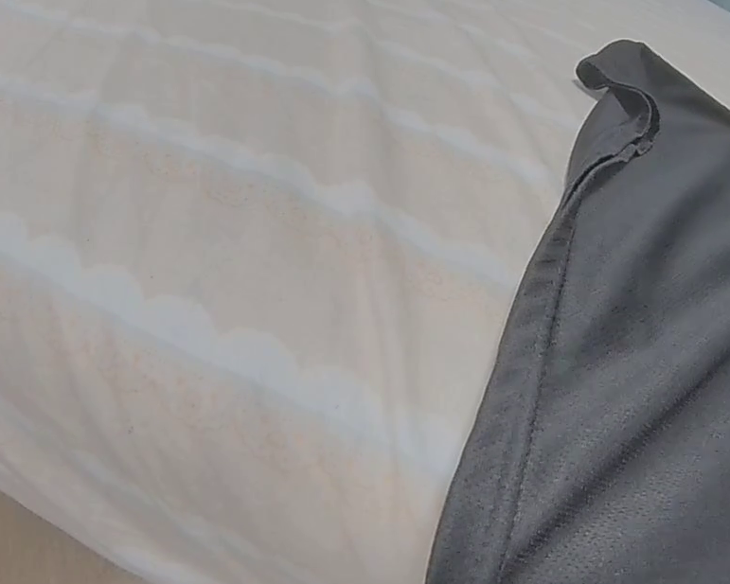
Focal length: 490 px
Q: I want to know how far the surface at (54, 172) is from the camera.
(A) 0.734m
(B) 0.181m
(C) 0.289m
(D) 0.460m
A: B
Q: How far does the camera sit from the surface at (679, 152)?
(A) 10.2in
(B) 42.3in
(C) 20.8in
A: A
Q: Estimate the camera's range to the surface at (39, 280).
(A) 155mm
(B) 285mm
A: A
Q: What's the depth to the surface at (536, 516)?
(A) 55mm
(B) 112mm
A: B
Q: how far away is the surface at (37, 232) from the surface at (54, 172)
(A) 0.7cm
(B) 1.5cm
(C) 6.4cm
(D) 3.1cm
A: D
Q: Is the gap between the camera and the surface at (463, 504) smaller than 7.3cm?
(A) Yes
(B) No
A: B
